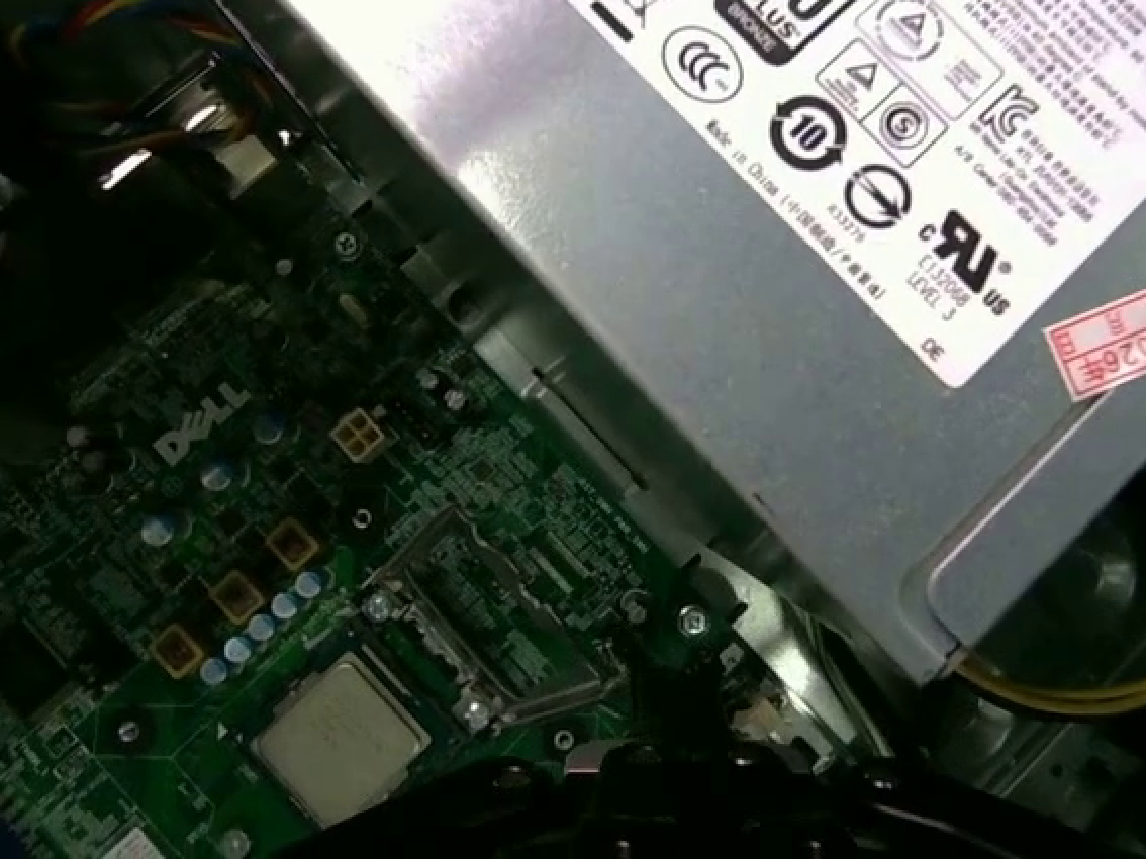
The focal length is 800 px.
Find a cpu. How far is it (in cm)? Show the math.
Pixel: (342, 740)
Edge pixels: (286, 789), (395, 696)
Size in pixels = √((395 − 286)² + (789 − 696)²) = 143 px
Actual size ≈ 3.4 cm
Distance = focal length × actual size ÷ size in pixels = 800 × 3.4 ÷ 143 = 19.0 cm
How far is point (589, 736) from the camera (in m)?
0.201
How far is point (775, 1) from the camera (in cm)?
7.2
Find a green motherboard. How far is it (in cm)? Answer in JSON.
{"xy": [209, 498], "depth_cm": 20.1}
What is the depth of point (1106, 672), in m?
0.216
